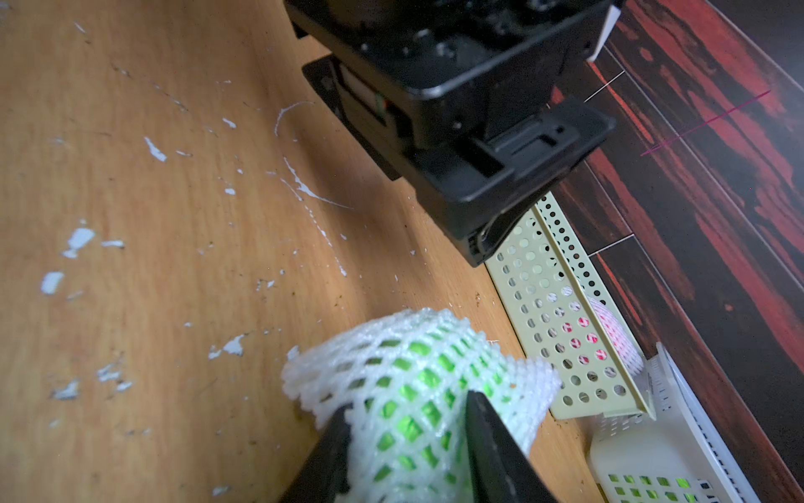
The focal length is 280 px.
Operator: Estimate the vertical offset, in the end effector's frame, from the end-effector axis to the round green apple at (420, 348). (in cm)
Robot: 1.4 up
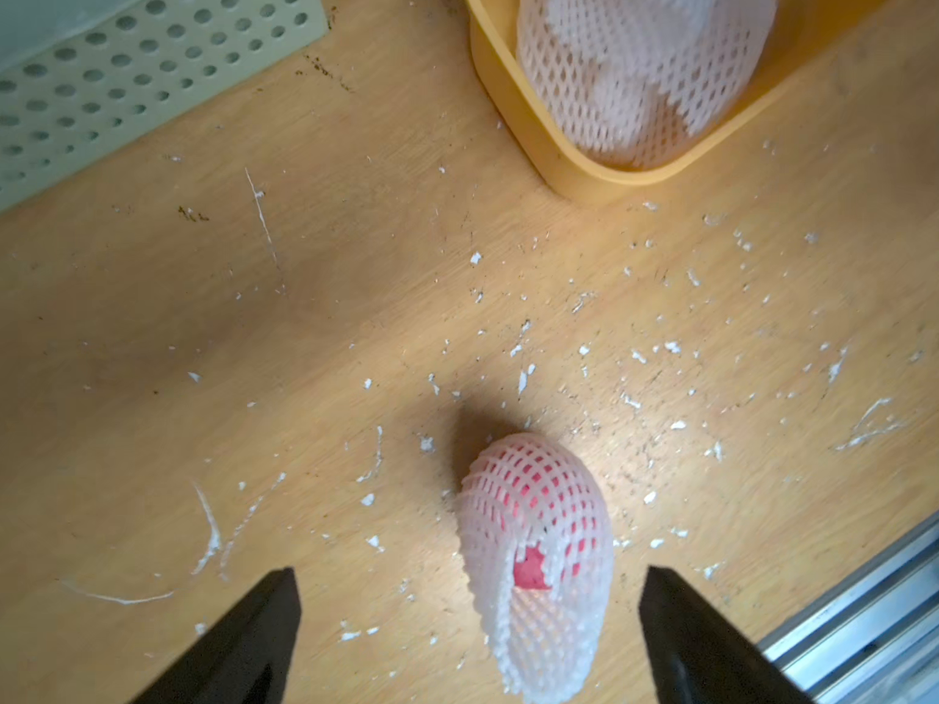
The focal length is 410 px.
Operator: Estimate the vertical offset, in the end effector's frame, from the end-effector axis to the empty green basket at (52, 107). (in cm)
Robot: 10.0 up
